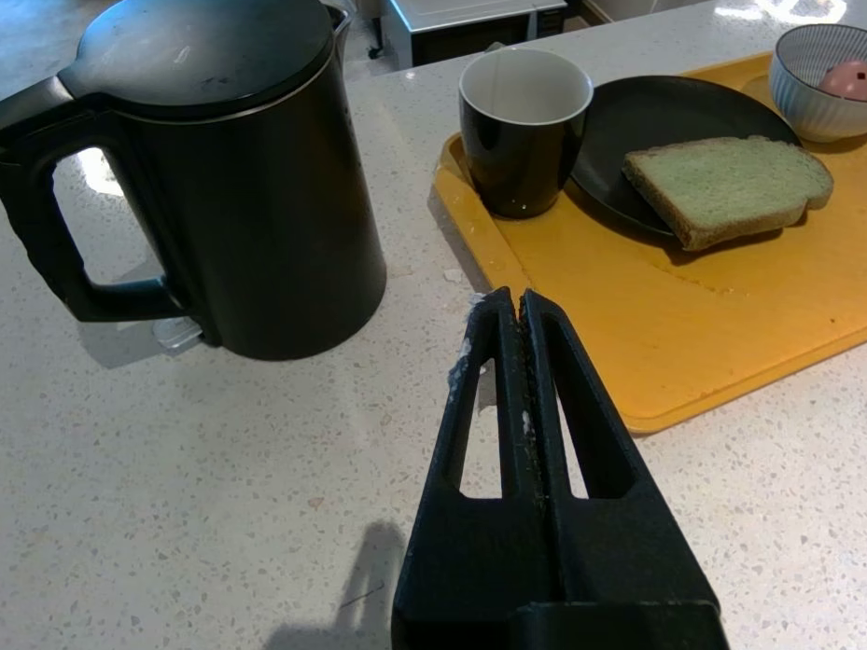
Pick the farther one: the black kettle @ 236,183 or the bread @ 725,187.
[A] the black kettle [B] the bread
B
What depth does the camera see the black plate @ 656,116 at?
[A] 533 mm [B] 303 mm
A
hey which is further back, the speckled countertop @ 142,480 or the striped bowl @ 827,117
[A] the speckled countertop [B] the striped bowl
B
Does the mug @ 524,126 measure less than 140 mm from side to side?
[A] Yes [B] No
A
